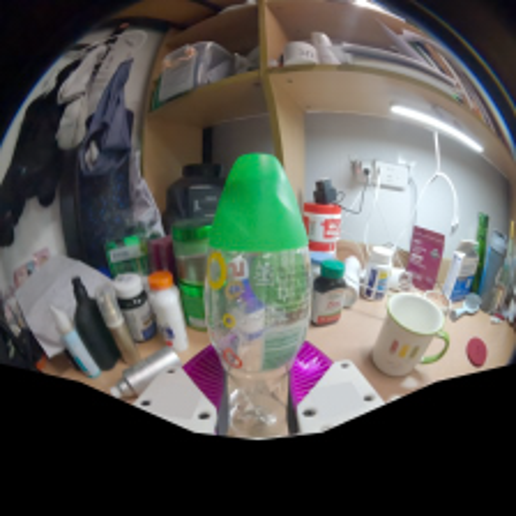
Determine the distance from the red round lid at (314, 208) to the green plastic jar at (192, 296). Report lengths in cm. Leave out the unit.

33.3

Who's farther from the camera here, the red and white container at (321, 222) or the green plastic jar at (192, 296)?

red and white container

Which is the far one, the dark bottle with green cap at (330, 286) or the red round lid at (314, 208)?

red round lid

